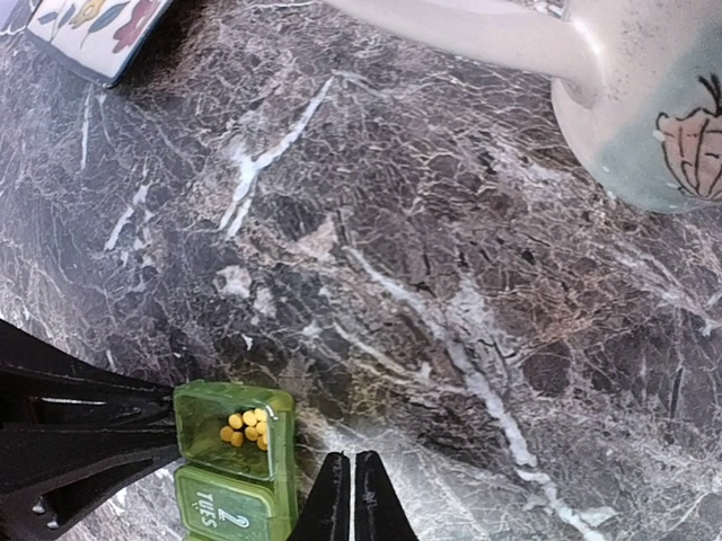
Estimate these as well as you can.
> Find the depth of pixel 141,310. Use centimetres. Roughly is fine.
Pixel 141,310 sits about 15 cm away.
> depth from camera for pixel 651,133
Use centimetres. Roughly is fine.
The camera is 6 cm from pixel 651,133.
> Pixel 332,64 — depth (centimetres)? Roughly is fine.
Close to 13 cm.
